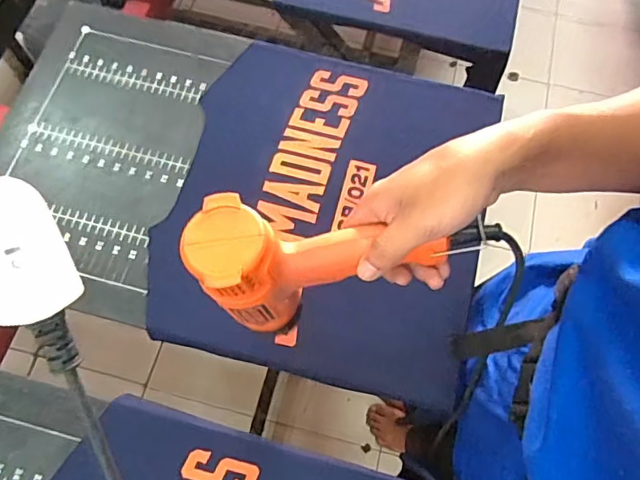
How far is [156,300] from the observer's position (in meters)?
0.589

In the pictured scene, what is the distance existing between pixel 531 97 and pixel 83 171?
1647mm

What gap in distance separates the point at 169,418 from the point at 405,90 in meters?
0.488

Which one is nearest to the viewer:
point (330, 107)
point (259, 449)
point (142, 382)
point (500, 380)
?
point (500, 380)

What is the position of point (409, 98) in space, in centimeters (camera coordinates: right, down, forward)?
(11.8, -18.6, 69.7)

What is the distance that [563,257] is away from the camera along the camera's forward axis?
60.4cm

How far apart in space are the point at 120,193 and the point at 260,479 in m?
0.360

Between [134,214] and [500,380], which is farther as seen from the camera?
[134,214]

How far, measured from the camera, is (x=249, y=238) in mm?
360

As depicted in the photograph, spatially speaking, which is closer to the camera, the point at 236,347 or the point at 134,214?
the point at 236,347

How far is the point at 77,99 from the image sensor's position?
686 mm

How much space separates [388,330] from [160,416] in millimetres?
251

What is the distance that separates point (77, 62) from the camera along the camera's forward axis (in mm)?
711

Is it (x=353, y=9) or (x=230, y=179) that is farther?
(x=353, y=9)

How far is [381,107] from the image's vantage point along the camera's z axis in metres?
0.692

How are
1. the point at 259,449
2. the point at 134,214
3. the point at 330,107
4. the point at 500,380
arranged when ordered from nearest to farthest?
the point at 500,380 < the point at 259,449 < the point at 134,214 < the point at 330,107

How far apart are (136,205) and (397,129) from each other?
336mm

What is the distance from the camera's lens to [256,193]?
2.094ft

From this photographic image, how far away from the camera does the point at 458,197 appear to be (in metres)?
0.348

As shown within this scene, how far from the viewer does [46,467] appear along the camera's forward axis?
1.726ft

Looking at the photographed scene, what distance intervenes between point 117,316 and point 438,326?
0.353 metres

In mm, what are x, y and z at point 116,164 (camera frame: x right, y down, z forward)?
(-247, -93, 652)

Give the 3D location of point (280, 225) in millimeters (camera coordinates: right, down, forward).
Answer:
(-46, -17, 627)
